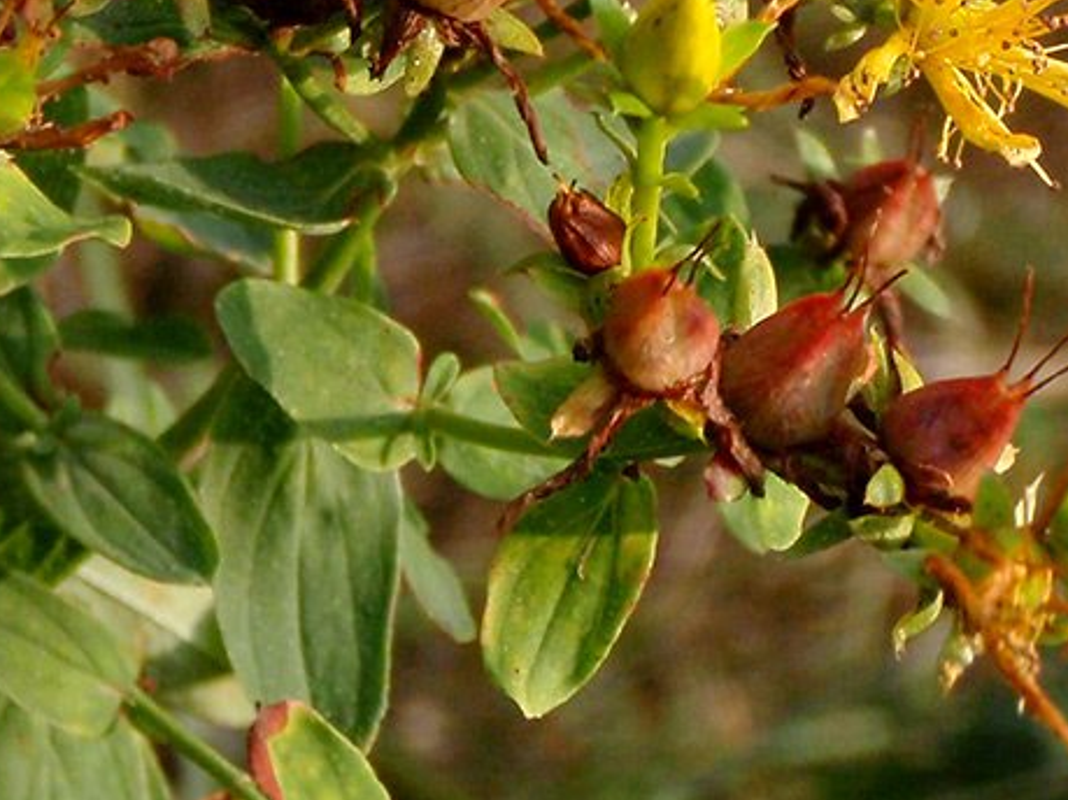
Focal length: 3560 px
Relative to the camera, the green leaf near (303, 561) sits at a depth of 5 inches.
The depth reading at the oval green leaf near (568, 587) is 5 inches.
